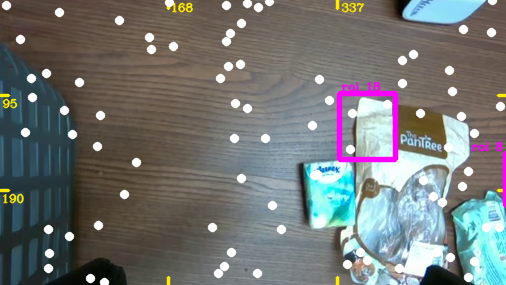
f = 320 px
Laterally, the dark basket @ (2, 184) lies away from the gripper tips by 17 cm to the left.
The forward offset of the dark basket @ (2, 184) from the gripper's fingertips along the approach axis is 10 cm.
